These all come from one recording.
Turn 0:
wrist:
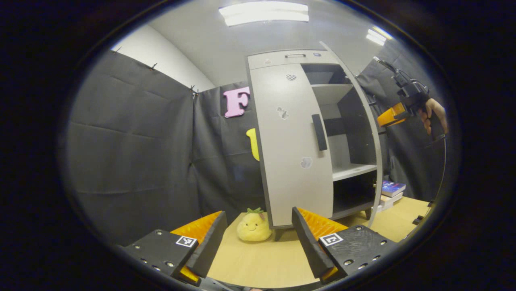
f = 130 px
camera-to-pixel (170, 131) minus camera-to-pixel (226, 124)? approx. -0.272 meters
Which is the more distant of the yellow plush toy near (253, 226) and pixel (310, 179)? the yellow plush toy near (253, 226)
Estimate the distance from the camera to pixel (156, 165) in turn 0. approx. 0.694 meters
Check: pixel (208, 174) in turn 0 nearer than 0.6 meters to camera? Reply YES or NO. NO
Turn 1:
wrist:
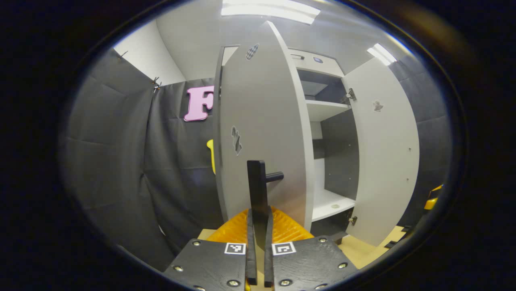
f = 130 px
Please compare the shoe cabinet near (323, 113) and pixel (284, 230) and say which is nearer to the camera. pixel (284, 230)
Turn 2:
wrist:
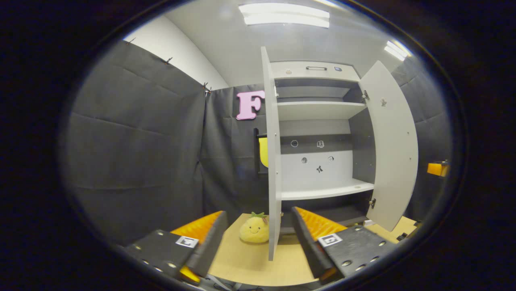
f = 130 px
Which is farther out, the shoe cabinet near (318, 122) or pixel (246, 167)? pixel (246, 167)
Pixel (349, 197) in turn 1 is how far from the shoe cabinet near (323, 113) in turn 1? approx. 0.442 meters
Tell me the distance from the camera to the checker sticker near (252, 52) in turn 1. approx. 0.183 meters
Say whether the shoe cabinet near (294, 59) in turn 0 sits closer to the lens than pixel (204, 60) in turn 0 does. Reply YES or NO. YES
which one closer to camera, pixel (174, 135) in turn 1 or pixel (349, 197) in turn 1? pixel (349, 197) in turn 1
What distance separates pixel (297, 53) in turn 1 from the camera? approx. 0.361 meters
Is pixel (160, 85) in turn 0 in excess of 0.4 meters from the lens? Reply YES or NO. YES
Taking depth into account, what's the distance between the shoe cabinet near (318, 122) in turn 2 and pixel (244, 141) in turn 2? approx. 0.592 meters
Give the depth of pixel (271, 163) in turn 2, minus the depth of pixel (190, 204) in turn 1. -0.450 meters
